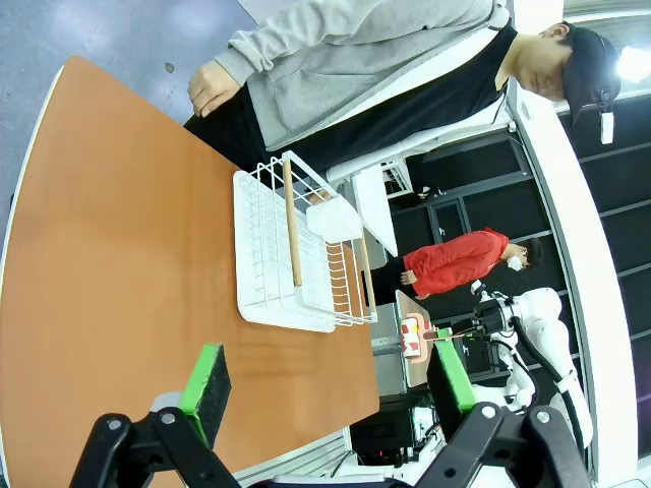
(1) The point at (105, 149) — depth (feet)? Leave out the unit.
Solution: 1.4
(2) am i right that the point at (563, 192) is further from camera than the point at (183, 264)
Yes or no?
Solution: yes
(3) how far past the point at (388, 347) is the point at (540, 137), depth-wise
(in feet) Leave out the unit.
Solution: 3.9
